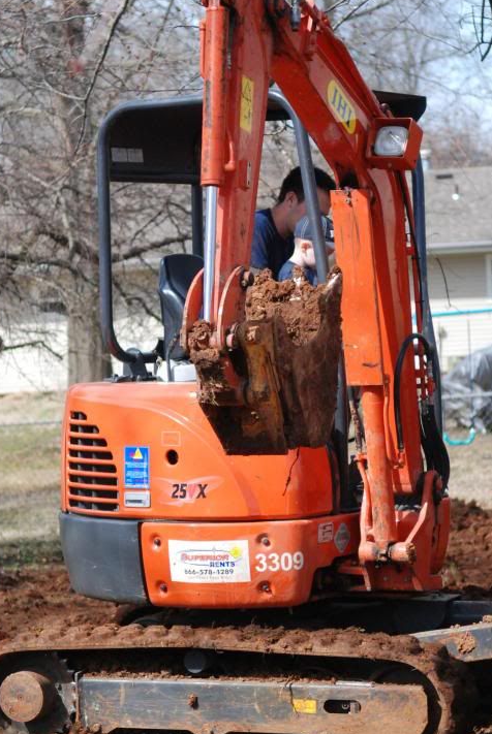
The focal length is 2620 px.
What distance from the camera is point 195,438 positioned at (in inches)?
453

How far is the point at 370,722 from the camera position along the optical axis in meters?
11.1

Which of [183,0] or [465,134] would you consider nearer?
[183,0]

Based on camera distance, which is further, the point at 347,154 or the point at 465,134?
the point at 465,134

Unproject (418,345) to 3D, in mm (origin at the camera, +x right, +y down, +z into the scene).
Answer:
(792, -100, 12041)

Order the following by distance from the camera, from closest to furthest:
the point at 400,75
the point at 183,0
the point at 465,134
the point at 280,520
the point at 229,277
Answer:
1. the point at 229,277
2. the point at 280,520
3. the point at 183,0
4. the point at 400,75
5. the point at 465,134

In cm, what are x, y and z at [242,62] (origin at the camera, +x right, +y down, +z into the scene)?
(-1, -116, 995)

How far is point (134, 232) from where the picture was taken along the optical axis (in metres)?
25.1

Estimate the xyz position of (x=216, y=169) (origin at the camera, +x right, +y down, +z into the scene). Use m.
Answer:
(-0.11, -0.72, 9.58)

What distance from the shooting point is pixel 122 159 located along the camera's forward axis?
13.5 m

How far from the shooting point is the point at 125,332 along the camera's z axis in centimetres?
2570

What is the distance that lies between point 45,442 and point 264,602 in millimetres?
30881

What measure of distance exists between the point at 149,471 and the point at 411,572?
1.27 meters

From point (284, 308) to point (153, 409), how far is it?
7.79 ft

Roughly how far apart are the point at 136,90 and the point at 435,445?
34.8 ft

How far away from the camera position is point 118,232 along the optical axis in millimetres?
24512

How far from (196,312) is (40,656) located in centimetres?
342

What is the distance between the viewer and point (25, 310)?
21307 mm

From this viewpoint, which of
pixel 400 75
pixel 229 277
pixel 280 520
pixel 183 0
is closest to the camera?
pixel 229 277

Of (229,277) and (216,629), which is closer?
(229,277)

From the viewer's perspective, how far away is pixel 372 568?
456 inches

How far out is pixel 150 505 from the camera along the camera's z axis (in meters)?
11.8

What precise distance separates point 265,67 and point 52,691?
354 cm
